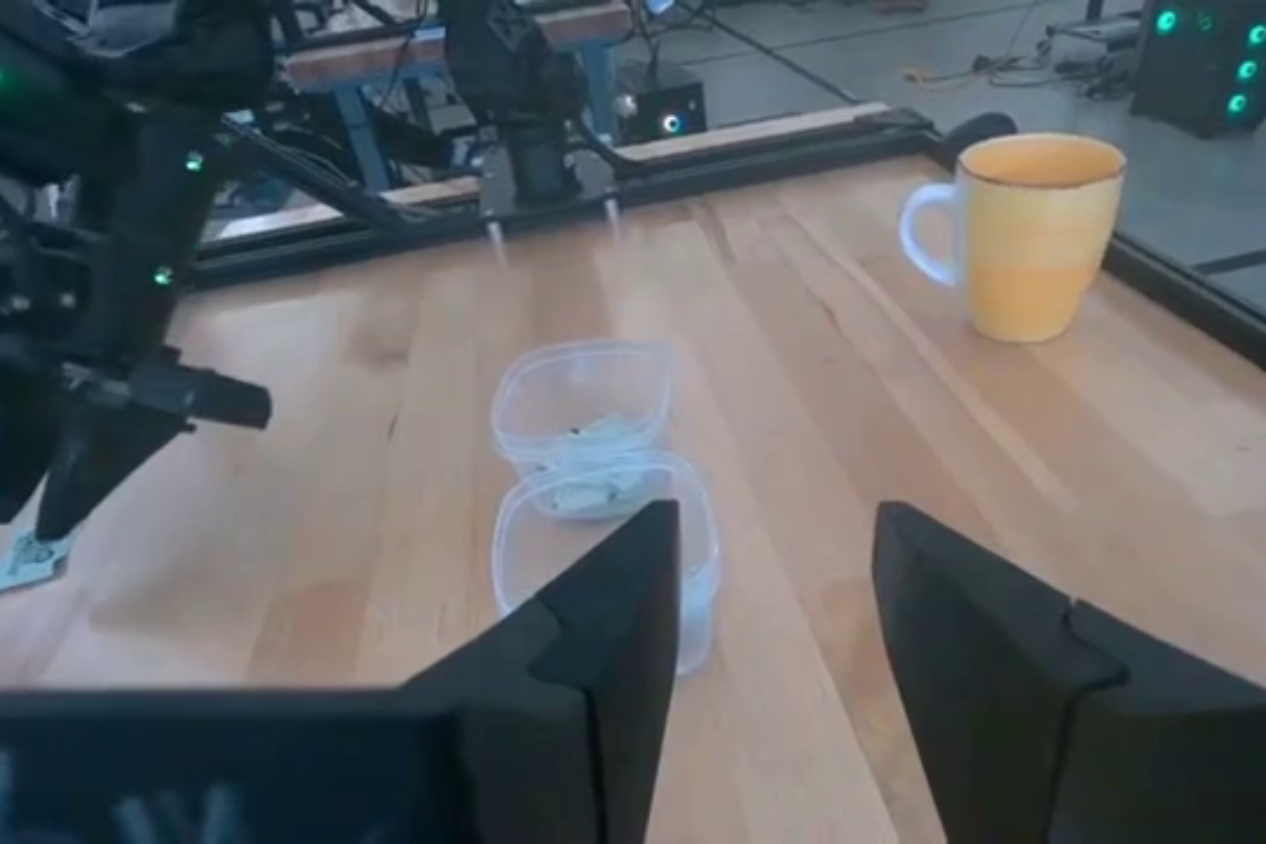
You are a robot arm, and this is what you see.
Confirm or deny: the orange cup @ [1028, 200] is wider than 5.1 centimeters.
yes
